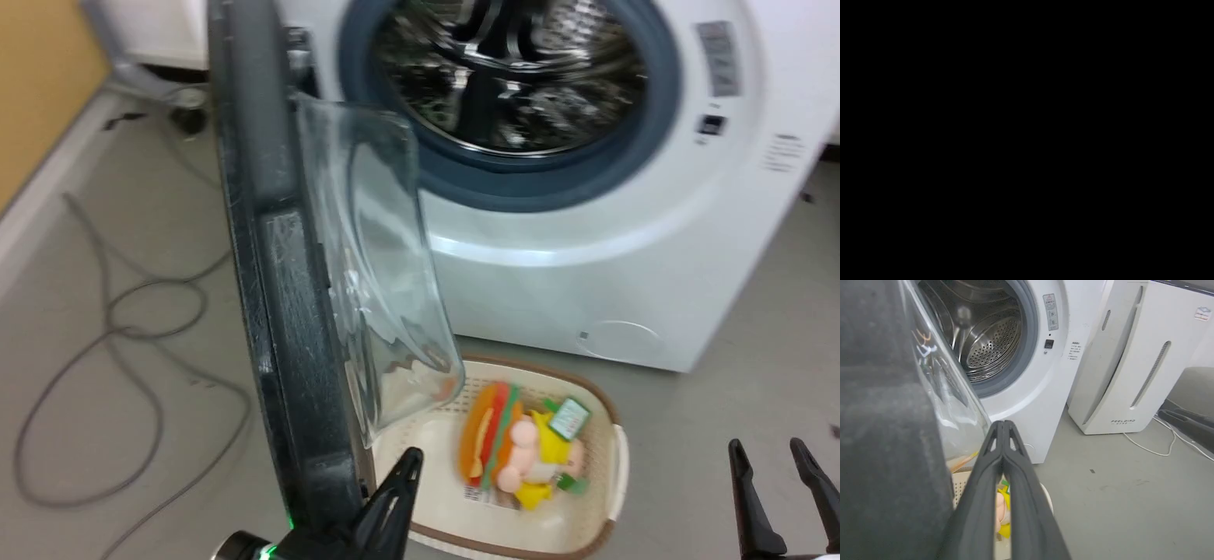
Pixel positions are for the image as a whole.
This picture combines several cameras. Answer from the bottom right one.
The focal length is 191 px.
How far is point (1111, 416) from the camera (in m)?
0.912
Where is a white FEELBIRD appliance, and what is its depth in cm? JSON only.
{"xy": [1133, 357], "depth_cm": 72.5}
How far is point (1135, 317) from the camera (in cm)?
65.1
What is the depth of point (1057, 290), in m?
0.419
